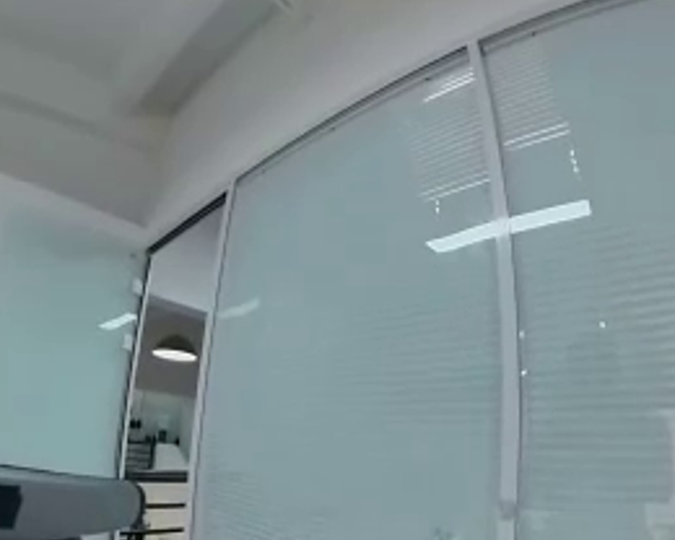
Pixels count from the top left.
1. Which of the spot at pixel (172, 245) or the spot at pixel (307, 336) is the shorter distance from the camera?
the spot at pixel (307, 336)
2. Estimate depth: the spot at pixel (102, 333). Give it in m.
about 1.98 m
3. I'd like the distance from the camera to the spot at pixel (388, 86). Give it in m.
about 1.26 m
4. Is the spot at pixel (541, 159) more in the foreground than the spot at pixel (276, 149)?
yes
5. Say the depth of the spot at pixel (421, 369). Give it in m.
about 0.81 m
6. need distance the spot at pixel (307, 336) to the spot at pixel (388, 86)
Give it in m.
about 0.83 m
